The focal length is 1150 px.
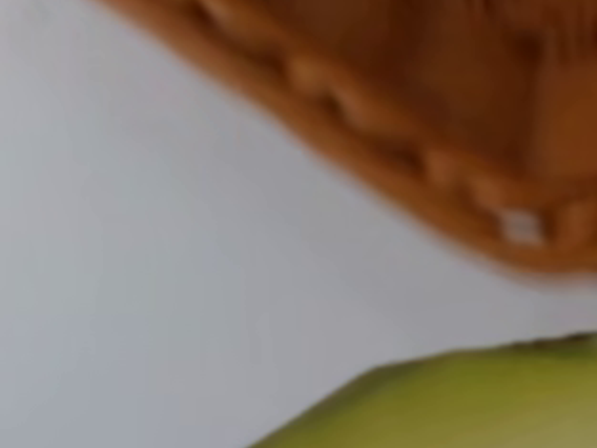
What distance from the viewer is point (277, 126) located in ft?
0.835

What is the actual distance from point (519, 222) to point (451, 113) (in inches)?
0.86

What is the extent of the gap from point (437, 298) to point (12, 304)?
0.098m

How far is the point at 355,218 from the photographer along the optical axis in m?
0.253

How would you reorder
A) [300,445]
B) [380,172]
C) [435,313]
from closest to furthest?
[300,445] → [380,172] → [435,313]

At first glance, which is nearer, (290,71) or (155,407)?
(290,71)

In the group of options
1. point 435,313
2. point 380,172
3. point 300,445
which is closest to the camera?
point 300,445

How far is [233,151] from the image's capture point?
25.7 cm

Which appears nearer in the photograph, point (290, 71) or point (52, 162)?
point (290, 71)

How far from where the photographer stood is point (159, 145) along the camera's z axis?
0.851 ft

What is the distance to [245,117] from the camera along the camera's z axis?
0.256m

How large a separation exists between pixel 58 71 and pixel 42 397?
0.245 ft

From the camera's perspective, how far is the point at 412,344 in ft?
0.828

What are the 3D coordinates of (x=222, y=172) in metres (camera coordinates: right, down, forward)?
(-0.017, -0.011, 0.257)

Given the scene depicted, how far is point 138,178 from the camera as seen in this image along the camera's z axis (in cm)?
26.1

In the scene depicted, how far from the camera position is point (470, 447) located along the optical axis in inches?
3.41

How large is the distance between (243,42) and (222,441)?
111 mm

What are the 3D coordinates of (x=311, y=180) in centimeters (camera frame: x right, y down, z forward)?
(0.3, -1.0, 25.4)

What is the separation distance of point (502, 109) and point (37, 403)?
0.135 meters

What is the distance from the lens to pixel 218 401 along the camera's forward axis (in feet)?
0.857

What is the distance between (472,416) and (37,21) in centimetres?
19.8

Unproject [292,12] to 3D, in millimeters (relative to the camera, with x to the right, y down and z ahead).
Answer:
(-1, -35, 191)

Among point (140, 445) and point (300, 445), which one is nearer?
point (300, 445)
